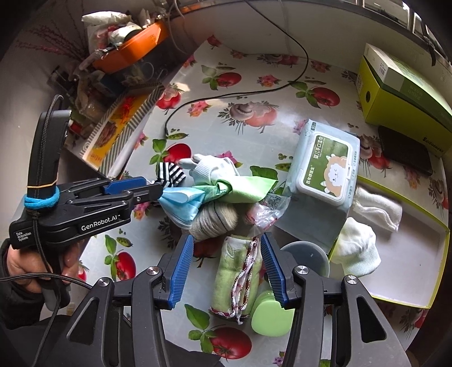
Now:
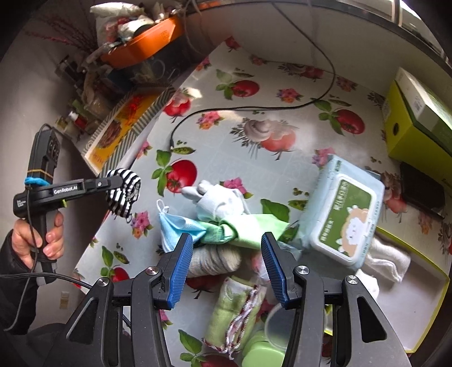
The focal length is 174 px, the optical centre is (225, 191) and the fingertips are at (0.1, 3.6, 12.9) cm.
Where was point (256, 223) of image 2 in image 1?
[247, 182]
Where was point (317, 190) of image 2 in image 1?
[298, 148]
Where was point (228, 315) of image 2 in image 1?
[232, 274]
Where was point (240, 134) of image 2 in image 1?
[226, 116]
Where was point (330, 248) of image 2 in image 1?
[316, 190]
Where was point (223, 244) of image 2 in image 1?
[219, 200]
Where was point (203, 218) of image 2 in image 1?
[199, 183]
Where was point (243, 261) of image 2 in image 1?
[239, 218]
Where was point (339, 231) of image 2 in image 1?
[322, 175]
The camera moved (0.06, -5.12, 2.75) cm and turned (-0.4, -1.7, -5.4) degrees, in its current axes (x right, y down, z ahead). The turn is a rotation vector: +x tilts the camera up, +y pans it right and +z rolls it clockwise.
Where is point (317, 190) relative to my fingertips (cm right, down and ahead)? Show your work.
In image 1: (298, 148)
Lens distortion: too large to triangulate
Depth by eye ≈ 19.3 cm
Right of the camera ≈ 11.3 cm
Down from the camera ≈ -0.1 cm
Offset = (right, down, depth) − fingertips = (11.3, -0.1, 19.3) − (0.1, 3.6, 12.9) = (11.2, -3.7, 6.4) cm
Between the fingers? no
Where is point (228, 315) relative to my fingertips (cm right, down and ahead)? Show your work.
In image 1: (232, 274)
Lens distortion: too large to triangulate
Depth by eye ≈ 18.2 cm
Right of the camera ≈ 0.4 cm
Down from the camera ≈ 15.8 cm
Offset = (right, down, depth) − fingertips = (0.4, 15.8, 18.2) − (0.1, 3.6, 12.9) = (0.3, 12.2, 5.3) cm
Between the fingers? no
